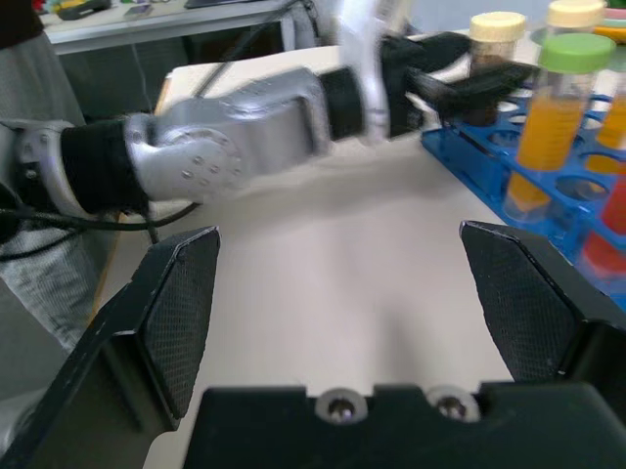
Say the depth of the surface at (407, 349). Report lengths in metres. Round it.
0.21 m

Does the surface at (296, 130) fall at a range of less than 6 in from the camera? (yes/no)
no

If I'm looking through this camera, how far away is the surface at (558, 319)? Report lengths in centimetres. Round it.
7 cm

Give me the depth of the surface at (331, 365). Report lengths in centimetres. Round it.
20 cm

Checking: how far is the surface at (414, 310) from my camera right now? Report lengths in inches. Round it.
9 in

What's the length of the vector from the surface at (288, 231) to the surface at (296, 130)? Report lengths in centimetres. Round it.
8 cm

